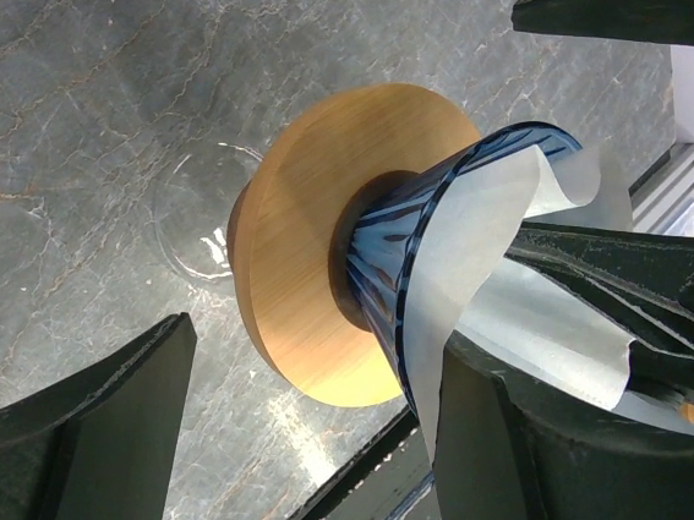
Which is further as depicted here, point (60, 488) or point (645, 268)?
point (645, 268)

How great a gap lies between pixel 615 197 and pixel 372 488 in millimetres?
353

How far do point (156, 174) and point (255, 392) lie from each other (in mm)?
157

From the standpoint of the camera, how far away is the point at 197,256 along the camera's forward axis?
0.303 meters

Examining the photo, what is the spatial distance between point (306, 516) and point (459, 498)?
1.109 feet

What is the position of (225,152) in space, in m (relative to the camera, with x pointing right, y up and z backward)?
(-0.070, 0.062, -0.301)

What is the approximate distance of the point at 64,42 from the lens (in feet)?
0.783

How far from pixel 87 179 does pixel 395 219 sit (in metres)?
0.182

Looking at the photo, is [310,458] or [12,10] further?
[310,458]

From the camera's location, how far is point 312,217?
0.171m

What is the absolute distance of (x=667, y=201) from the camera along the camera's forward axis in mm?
656

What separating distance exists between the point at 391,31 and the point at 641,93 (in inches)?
13.87

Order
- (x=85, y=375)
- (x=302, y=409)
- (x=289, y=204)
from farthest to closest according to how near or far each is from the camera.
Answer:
(x=302, y=409) > (x=289, y=204) > (x=85, y=375)

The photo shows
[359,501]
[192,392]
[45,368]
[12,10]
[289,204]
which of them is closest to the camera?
[289,204]

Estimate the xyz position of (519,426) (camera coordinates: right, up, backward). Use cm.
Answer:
(2.5, -2.4, -7.9)

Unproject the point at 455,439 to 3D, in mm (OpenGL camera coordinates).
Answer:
(22, -36, -109)

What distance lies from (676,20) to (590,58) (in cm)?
36.5

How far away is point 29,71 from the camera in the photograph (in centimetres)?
23.2

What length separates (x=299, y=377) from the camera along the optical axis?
0.594 feet

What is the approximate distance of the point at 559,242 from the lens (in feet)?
0.503

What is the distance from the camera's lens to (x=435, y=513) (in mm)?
495

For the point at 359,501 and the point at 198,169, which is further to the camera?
the point at 359,501

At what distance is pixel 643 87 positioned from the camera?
0.569 m
